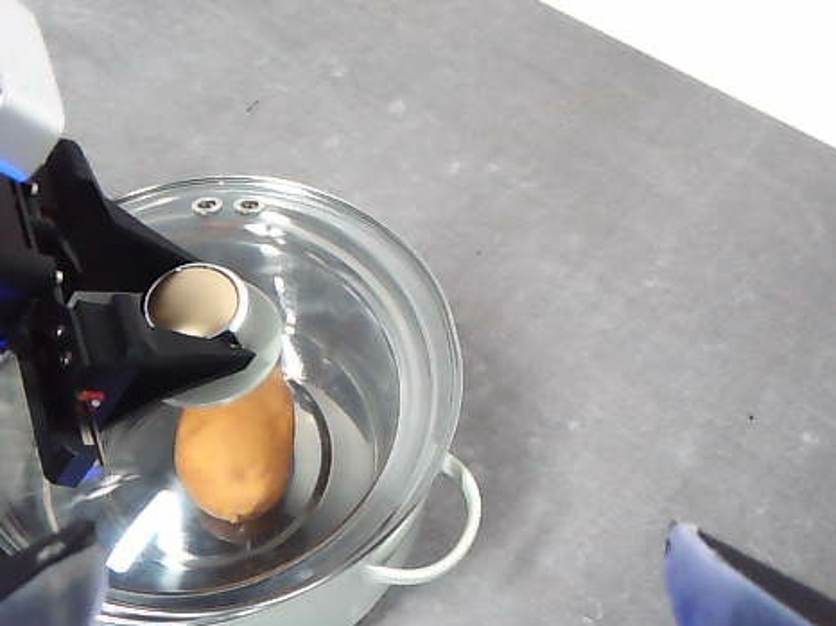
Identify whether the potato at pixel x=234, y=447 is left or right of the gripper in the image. left
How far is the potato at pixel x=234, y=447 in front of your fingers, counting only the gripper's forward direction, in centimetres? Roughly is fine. 26 cm
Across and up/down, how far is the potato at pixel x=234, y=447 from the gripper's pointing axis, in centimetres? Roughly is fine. left: 8 cm, down: 11 cm
